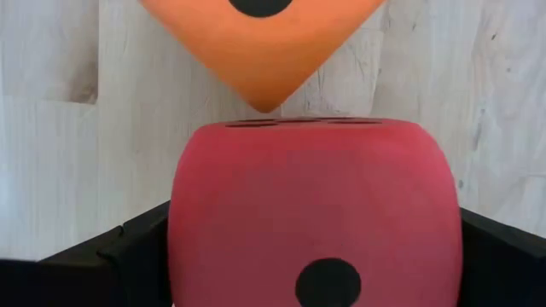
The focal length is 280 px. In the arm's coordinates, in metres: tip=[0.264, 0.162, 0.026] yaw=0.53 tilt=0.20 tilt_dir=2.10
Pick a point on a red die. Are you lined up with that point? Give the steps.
Red die: pixel (312, 212)
Going straight down, the gripper lands at: (301, 202)
Gap right in the picture ≈ -0.001 m
Gap up in the picture ≈ 0.012 m (measured parallel to the ground, though from here the point appears below the landing spot)
Picture right, in the arm's axes = (cos(yaw), sin(yaw)) = (cos(0.53), sin(0.53)) = (0.863, 0.506)
Picture up, in the arm's axes = (-sin(yaw), cos(yaw)) = (-0.506, 0.863)
Move = gap right · picture right + gap up · picture up = -0.001 · (0.863, 0.506) + 0.012 · (-0.506, 0.863) = (-0.007, 0.010) m
Goal = tip + move = (0.264, 0.162) + (-0.007, 0.010) = (0.257, 0.172) m
Length of the move = √((-0.007)² + 0.010²) = 0.012 m
Lined up (within 0.02 m)? 0.012 < 0.02, so yes
